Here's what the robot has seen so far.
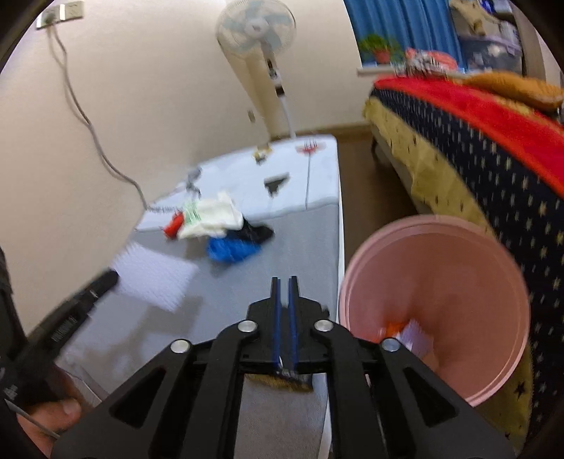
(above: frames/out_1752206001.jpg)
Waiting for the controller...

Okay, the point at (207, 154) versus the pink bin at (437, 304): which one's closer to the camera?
pink bin at (437, 304)

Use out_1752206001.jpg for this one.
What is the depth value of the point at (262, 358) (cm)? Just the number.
7

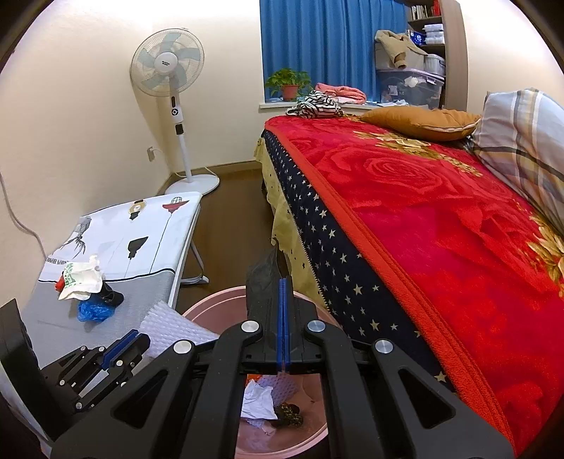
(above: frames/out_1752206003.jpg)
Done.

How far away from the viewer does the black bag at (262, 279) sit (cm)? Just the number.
12

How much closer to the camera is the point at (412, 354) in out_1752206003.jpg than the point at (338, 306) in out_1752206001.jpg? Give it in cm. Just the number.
8

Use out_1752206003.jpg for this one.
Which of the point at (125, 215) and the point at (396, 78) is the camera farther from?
point at (396, 78)

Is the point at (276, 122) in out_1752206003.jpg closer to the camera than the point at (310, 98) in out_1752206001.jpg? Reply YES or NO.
YES

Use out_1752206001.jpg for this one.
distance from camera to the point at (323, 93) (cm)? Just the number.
127

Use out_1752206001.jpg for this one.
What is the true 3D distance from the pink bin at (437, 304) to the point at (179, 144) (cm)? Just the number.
82

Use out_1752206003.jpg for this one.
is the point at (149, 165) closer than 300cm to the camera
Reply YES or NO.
YES

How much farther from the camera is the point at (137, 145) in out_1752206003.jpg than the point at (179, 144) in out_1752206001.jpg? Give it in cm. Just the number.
33

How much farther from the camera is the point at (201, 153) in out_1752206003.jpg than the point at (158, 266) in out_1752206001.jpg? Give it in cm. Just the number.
125

